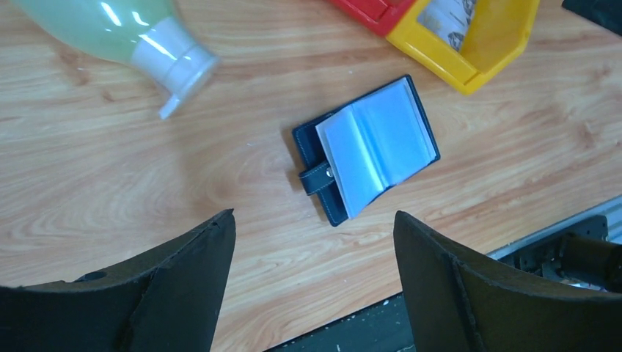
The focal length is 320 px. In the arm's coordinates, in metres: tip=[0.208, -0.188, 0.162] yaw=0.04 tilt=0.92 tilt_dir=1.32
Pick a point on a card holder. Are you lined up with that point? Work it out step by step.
Card holder: pixel (316, 177)
Spot straight below the gripper: (253, 193)
Gap right in the picture ≈ 0.051 m
Gap up in the picture ≈ 0.015 m
Picture right, in the arm's axes = (cos(yaw), sin(yaw)) = (cos(0.04), sin(0.04)) = (0.999, 0.040)
Picture up, in the arm's axes = (-sin(yaw), cos(yaw)) = (-0.040, 0.999)
Move = gap right * picture right + gap up * picture up = 0.051 * (0.999, 0.040) + 0.015 * (-0.040, 0.999) = (0.050, 0.017) m
New position = tip + move = (0.208, -0.188) + (0.050, 0.017) = (0.258, -0.171) m
Distance to move = sqrt(0.050^2 + 0.017^2) = 0.053 m
Lined up (within 0.02 m)? 0.053 >= 0.02, so no
